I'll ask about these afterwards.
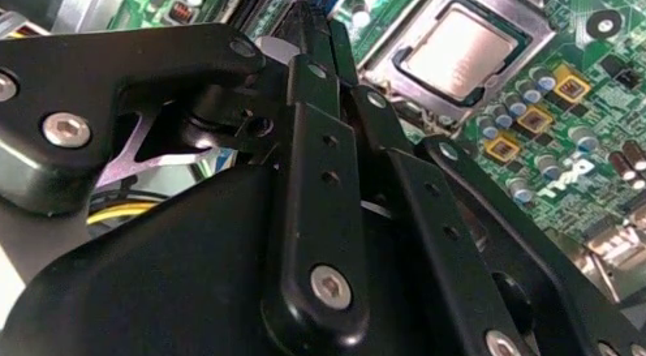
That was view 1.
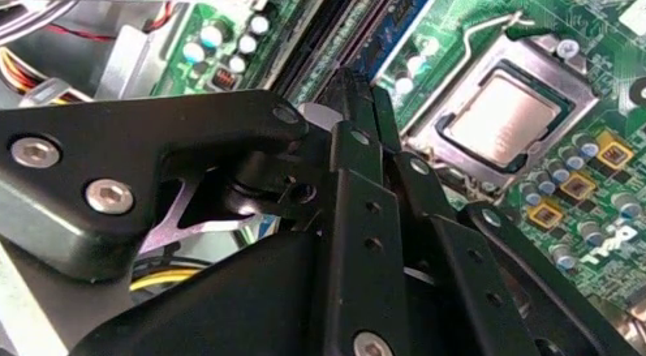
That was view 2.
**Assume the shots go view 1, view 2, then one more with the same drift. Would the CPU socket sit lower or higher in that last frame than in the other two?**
Lower.

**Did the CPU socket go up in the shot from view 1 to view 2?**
No.

